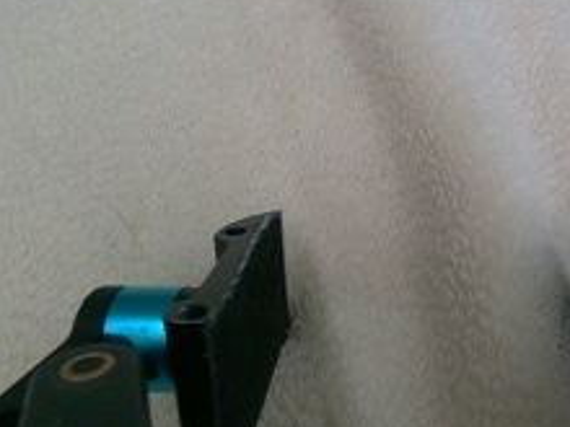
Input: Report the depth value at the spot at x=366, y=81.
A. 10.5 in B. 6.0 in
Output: B. 6.0 in
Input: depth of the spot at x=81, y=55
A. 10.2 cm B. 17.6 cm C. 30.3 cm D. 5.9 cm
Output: B. 17.6 cm
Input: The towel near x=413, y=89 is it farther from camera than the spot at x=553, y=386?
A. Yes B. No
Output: A. Yes
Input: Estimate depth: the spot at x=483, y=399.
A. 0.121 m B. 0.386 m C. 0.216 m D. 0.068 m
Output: A. 0.121 m
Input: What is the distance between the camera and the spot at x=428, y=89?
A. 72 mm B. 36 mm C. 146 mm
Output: C. 146 mm
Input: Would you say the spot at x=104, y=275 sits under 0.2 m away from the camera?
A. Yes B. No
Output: A. Yes
